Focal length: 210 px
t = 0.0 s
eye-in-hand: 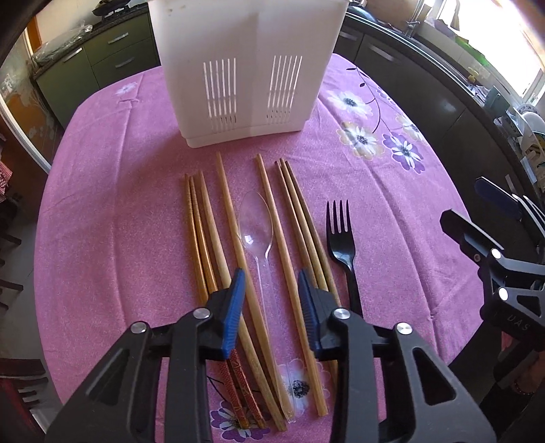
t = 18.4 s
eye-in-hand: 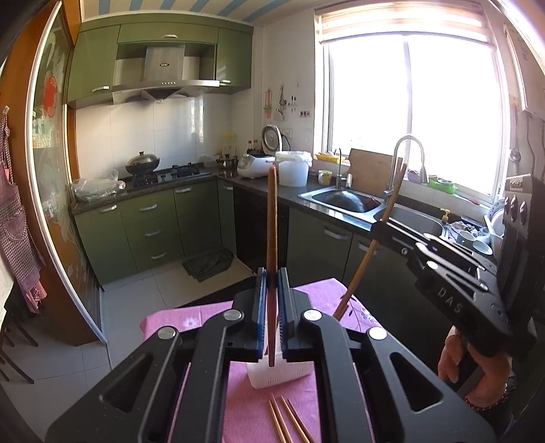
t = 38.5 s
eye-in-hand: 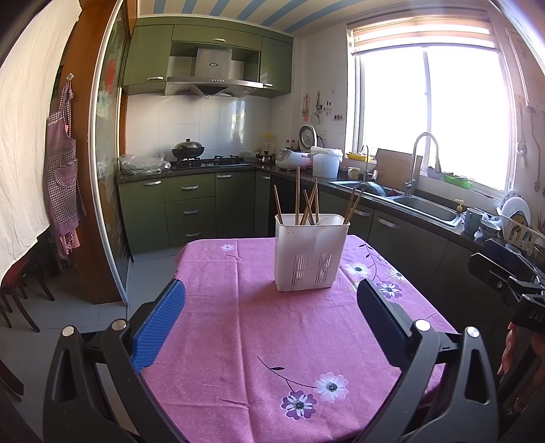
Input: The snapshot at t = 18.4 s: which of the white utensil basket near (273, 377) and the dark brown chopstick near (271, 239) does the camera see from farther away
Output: the white utensil basket
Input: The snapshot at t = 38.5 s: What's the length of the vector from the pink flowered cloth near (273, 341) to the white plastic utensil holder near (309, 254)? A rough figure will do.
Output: 178 millimetres
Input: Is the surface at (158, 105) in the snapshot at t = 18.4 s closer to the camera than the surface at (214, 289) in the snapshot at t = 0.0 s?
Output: nope
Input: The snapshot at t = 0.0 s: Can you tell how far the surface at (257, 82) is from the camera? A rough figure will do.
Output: 141 millimetres
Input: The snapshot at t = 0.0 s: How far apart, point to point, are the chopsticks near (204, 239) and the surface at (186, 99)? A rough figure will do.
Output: 114 millimetres
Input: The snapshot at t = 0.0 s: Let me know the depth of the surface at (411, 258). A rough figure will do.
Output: 172 millimetres
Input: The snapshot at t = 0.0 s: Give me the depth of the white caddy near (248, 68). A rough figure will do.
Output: 126 millimetres
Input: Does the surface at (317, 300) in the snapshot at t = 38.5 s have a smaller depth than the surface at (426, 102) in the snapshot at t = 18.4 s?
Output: yep
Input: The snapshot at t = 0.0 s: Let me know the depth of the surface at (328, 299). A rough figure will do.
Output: 86 millimetres
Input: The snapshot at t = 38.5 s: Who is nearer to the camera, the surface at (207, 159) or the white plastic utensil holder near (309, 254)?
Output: the white plastic utensil holder near (309, 254)
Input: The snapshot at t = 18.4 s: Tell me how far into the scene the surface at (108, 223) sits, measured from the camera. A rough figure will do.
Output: 1238 millimetres
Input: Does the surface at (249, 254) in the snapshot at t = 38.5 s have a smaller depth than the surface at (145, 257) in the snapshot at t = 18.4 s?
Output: yep
